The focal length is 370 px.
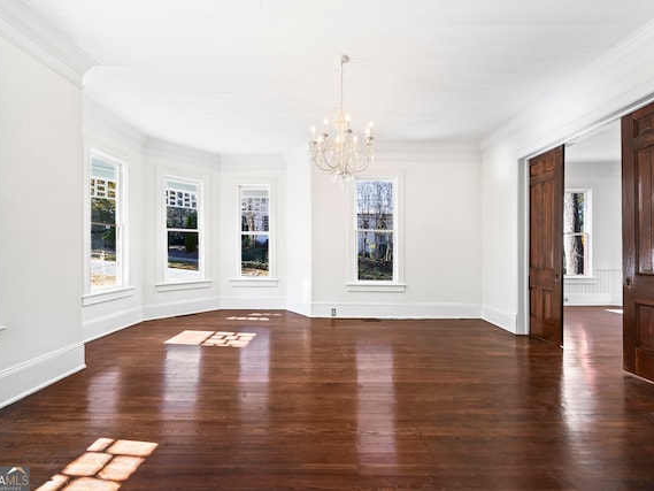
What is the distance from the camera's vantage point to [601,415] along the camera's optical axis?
260cm

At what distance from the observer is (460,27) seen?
2889 mm

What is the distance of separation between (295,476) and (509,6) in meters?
3.31

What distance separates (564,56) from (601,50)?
0.26 m

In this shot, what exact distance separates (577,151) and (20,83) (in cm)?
799

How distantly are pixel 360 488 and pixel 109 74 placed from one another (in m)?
4.20

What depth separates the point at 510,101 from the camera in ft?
14.4

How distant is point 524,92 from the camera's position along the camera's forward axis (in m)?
4.11

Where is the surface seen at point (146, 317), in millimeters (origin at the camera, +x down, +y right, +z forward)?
(1157, -2887, 5922)

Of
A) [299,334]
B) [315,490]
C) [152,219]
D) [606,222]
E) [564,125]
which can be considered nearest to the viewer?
[315,490]

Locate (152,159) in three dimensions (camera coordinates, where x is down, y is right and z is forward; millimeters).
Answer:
(-1399, -2837, 6012)

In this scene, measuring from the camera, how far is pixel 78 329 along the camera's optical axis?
3479 millimetres

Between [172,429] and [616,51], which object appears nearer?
[172,429]

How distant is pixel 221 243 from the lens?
276 inches

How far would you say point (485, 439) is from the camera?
2270mm

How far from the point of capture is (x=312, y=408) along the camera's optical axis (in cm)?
268

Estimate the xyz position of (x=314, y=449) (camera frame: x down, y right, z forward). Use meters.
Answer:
(1.18, -0.07, 2.15)

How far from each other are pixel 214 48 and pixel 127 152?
119 inches

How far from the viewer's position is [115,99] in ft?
14.3

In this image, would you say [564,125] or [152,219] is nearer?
[564,125]

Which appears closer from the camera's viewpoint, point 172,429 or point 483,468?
point 483,468

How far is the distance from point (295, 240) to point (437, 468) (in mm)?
4964

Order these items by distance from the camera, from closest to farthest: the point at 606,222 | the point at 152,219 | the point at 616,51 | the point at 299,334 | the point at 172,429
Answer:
1. the point at 172,429
2. the point at 616,51
3. the point at 299,334
4. the point at 152,219
5. the point at 606,222
